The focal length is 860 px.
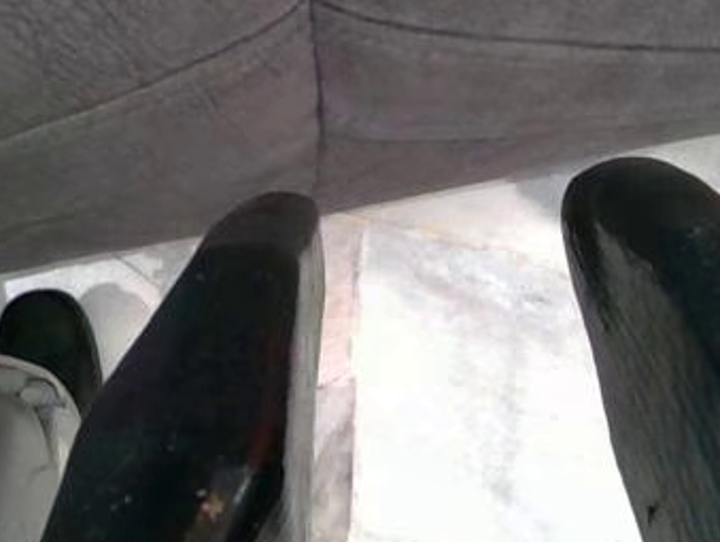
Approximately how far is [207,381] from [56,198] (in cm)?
24.0

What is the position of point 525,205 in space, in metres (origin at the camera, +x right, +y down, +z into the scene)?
(0.133, -0.056, 0.695)

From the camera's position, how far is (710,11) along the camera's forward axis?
11.14 inches

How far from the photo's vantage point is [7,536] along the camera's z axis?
0.666 ft

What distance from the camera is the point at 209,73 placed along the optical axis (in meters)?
0.25

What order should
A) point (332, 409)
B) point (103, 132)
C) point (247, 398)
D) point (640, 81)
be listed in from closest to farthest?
point (247, 398) < point (103, 132) < point (640, 81) < point (332, 409)

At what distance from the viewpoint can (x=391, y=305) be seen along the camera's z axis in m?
0.67

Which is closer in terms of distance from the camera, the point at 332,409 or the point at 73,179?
the point at 73,179

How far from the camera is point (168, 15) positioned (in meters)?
0.22

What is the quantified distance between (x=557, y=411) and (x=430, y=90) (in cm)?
48.4

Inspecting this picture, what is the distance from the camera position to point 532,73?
285mm

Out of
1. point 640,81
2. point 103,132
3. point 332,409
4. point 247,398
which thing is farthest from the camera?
point 332,409

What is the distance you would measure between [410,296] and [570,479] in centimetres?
20.5

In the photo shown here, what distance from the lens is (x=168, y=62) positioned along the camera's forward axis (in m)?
0.23

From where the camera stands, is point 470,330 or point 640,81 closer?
point 640,81

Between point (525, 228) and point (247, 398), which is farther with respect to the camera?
point (525, 228)

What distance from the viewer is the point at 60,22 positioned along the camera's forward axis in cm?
21.1

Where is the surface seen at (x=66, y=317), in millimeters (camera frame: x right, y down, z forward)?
(-214, 33, 612)

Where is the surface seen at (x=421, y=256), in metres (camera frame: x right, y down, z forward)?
(0.047, -0.014, 0.671)

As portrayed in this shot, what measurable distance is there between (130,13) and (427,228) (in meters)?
0.47

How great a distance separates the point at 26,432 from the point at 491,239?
463 millimetres

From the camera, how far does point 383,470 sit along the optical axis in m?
0.67

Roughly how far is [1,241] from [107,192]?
48mm
